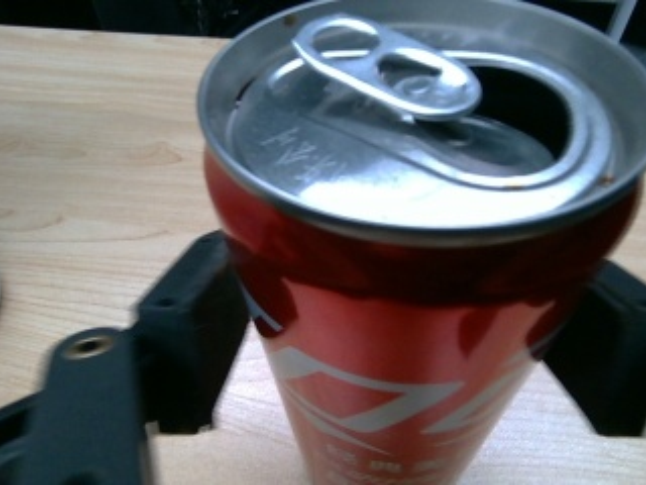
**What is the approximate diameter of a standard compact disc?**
A standard compact disc is approximately 12 centimetres in diameter.

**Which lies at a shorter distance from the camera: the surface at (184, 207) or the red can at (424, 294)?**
the red can at (424, 294)

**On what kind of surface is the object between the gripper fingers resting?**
It is resting on a light-coloured surface with a wood-grain finish.

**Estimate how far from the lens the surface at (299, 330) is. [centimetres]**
7cm

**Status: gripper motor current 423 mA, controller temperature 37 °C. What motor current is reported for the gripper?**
423 mA

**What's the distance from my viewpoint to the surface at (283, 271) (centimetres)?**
6cm

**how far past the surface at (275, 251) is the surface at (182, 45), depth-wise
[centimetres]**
33cm

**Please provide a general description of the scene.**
A red and silver drink can stands in the centre of the view, with its pull tab and metal top facing the camera. Black gripper fingers are positioned on either side of it. Light wood grain is visible behind it, and the far background is dark.

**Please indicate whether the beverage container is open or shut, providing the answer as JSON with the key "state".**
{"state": "open"}

